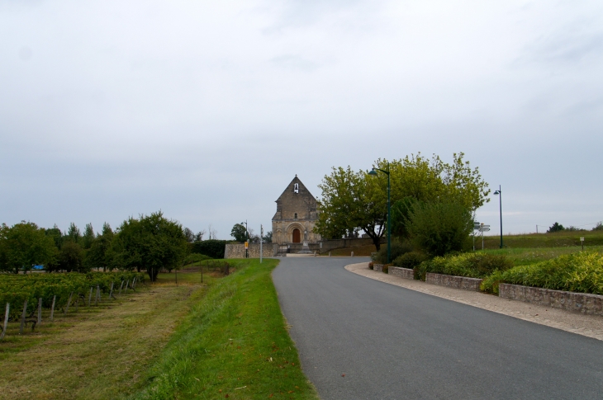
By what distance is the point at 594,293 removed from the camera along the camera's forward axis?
11.5 meters

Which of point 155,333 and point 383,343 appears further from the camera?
point 155,333

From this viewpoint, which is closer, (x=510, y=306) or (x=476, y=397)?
(x=476, y=397)

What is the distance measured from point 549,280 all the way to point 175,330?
39.5 ft

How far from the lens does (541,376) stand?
20.5 ft

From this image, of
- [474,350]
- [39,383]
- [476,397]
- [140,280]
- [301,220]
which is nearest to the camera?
[476,397]

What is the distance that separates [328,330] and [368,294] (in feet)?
21.3

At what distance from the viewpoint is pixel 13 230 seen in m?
47.0

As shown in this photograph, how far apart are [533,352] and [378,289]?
35.6ft

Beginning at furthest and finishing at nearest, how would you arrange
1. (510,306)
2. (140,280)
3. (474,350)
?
1. (140,280)
2. (510,306)
3. (474,350)

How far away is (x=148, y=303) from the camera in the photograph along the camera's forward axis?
86.1 feet

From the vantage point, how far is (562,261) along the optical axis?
13781mm

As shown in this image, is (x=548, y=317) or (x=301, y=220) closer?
(x=548, y=317)

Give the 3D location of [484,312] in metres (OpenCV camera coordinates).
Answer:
(4.58, 2.83, 11.88)

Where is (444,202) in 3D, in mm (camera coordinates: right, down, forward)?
(7511, 130, 24859)

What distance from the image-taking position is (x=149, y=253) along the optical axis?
40.7m

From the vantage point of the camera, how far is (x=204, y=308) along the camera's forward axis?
19359 mm

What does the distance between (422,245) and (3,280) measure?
23.4 meters

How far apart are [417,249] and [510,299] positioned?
11.5 meters

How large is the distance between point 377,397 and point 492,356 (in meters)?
2.67

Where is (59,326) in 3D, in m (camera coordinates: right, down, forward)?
(-9.46, 4.95, 18.58)

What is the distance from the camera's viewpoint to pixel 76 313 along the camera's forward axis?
890 inches

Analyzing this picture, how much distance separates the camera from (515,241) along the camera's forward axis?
46.1 metres
